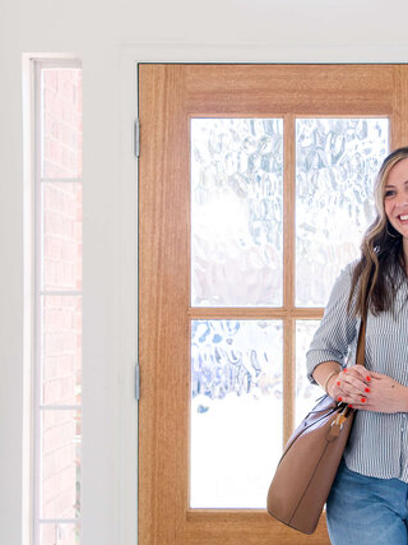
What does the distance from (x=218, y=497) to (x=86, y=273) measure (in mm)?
743

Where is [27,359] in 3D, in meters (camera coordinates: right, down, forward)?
(-0.50, 0.25, 2.90)

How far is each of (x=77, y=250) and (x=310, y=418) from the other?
1045 millimetres

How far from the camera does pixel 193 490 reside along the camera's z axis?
9.50ft

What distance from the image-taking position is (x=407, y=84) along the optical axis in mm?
2895

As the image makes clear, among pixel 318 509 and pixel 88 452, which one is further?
pixel 88 452

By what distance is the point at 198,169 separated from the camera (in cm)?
294

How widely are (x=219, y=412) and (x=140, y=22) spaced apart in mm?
1132

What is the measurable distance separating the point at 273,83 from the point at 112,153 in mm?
499

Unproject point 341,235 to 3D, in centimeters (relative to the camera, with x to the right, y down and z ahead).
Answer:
(40, -11, 293)

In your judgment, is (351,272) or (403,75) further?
(403,75)

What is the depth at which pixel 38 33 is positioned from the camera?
294 centimetres

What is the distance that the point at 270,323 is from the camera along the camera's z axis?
2.93m

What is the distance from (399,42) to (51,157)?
1.05 metres

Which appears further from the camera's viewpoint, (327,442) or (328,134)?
(328,134)

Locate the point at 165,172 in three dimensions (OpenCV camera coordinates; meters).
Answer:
(-0.11, -0.28, 2.93)

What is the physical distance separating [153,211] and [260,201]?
0.31 m

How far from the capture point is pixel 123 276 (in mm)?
2902

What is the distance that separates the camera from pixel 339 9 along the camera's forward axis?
9.50 feet

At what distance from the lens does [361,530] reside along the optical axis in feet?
7.07

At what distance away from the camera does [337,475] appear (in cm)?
222
